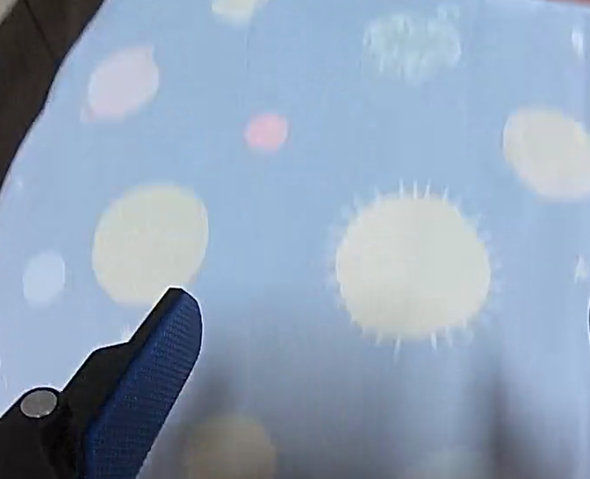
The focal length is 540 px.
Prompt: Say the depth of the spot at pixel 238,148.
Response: About 23.9 cm from the camera.

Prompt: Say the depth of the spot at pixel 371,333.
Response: About 20.0 cm from the camera.

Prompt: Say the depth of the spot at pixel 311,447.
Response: About 18.4 cm from the camera.

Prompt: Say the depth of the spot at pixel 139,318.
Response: About 20.9 cm from the camera.

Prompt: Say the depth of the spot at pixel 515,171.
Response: About 22.3 cm from the camera.

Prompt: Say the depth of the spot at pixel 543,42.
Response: About 25.5 cm from the camera.

